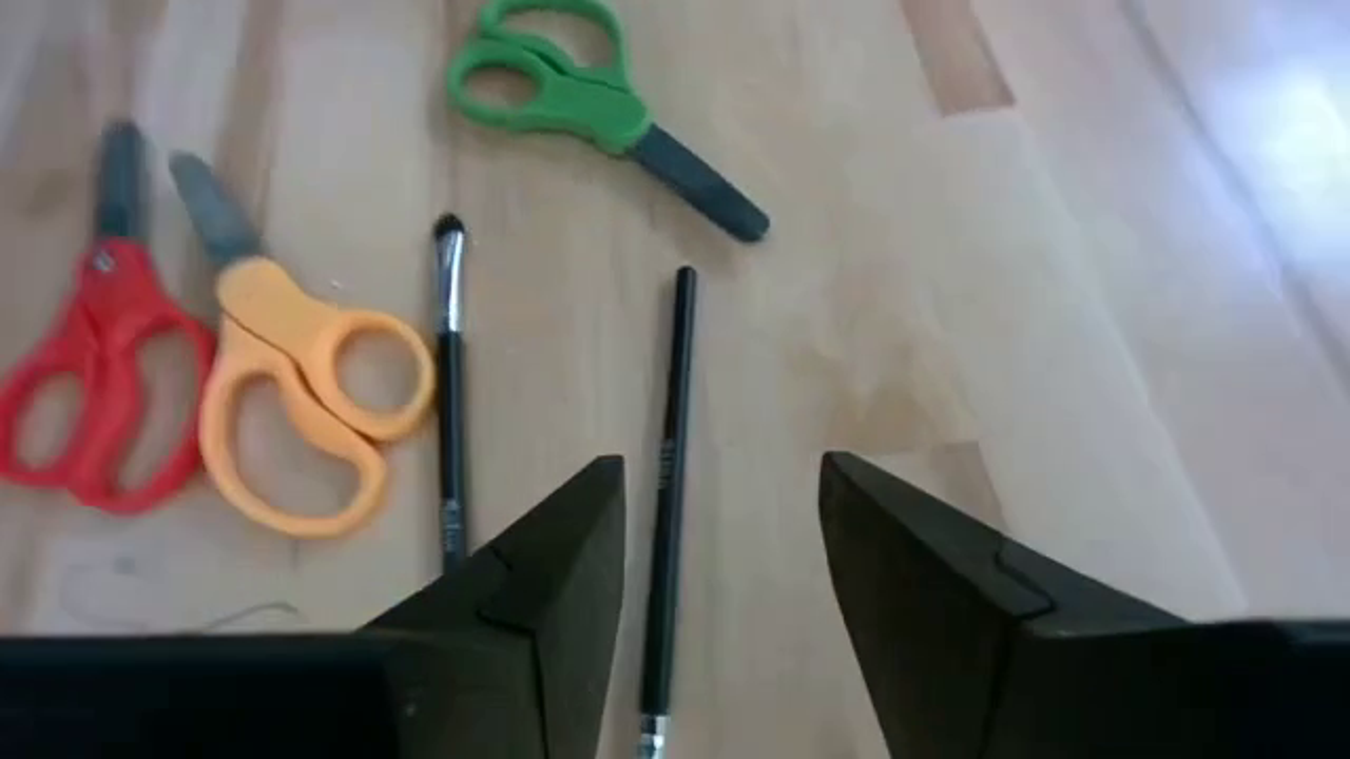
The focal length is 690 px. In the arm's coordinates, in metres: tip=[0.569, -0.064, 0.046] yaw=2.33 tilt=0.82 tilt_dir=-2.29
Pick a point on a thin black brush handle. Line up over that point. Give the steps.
Thin black brush handle: at (663, 599)
Going straight down, the gripper lands at: (739, 561)
Offset right in the image ≈ -0.017 m
Offset up in the image ≈ -0.009 m
Image right, in the arm's axes = (cos(yaw), sin(yaw)) = (cos(2.33), sin(2.33)) = (-0.688, 0.725)
Image up, in the arm's axes = (-sin(yaw), cos(yaw)) = (-0.725, -0.688)
Move = offset right * image right + offset up * image up = -0.017 * (-0.688, 0.725) + (-0.009) * (-0.725, -0.688) = (0.018, -0.006) m
Target = tip + move = (0.569, -0.064) + (0.018, -0.006) = (0.587, -0.070) m
Distance to move = sqrt(0.018^2 + (-0.006)^2) = 0.019 m
Lined up already (within 0.02 m)? 0.019 < 0.02, so yes
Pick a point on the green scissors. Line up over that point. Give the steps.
Green scissors: at (587, 104)
Going straight down, the gripper lands at: (739, 561)
Offset right in the image ≈ -0.039 m
Offset up in the image ≈ 0.130 m
Image right, in the arm's axes = (cos(yaw), sin(yaw)) = (cos(2.33), sin(2.33)) = (-0.688, 0.725)
Image up, in the arm's axes = (-sin(yaw), cos(yaw)) = (-0.725, -0.688)
Move = offset right * image right + offset up * image up = -0.039 * (-0.688, 0.725) + 0.130 * (-0.725, -0.688) = (-0.067, -0.118) m
Target = tip + move = (0.569, -0.064) + (-0.067, -0.118) = (0.502, -0.182) m
Distance to move = sqrt((-0.067)^2 + (-0.118)^2) = 0.136 m
Lined up already (within 0.02 m)? 0.136 >= 0.02, so no
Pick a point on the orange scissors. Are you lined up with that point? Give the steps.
Orange scissors: at (283, 329)
Going straight down, the gripper lands at: (739, 561)
Offset right in the image ≈ -0.113 m
Offset up in the image ≈ 0.055 m
Image right, in the arm's axes = (cos(yaw), sin(yaw)) = (cos(2.33), sin(2.33)) = (-0.688, 0.725)
Image up, in the arm's axes = (-sin(yaw), cos(yaw)) = (-0.725, -0.688)
Move = offset right * image right + offset up * image up = -0.113 * (-0.688, 0.725) + 0.055 * (-0.725, -0.688) = (0.038, -0.120) m
Target = tip + move = (0.569, -0.064) + (0.038, -0.120) = (0.607, -0.184) m
Distance to move = sqrt(0.038^2 + (-0.120)^2) = 0.126 m
Lined up (within 0.02 m)? 0.126 >= 0.02, so no
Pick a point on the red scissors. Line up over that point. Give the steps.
Red scissors: at (119, 308)
Going straight down, the gripper lands at: (739, 561)
Offset right in the image ≈ -0.162 m
Offset up in the image ≈ 0.064 m
Image right, in the arm's axes = (cos(yaw), sin(yaw)) = (cos(2.33), sin(2.33)) = (-0.688, 0.725)
Image up, in the arm's axes = (-sin(yaw), cos(yaw)) = (-0.725, -0.688)
Move = offset right * image right + offset up * image up = -0.162 * (-0.688, 0.725) + 0.064 * (-0.725, -0.688) = (0.065, -0.161) m
Target = tip + move = (0.569, -0.064) + (0.065, -0.161) = (0.634, -0.225) m
Distance to move = sqrt(0.065^2 + (-0.161)^2) = 0.174 m
Lined up already (within 0.02 m)? 0.174 >= 0.02, so no
